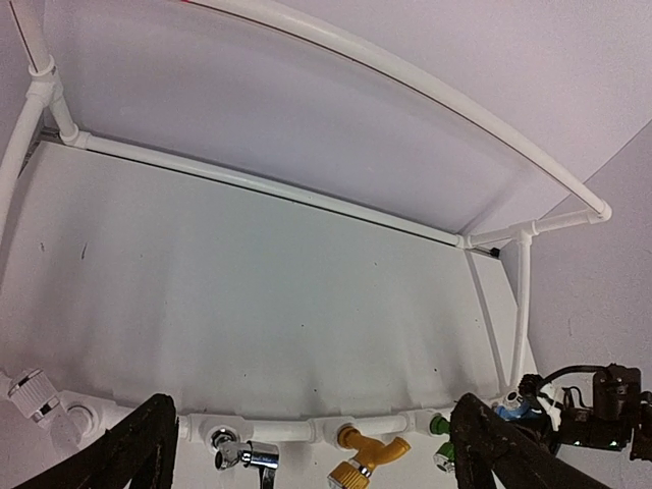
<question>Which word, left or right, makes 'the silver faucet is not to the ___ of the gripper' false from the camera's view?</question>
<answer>left</answer>
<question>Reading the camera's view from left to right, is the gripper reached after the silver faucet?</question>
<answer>yes</answer>
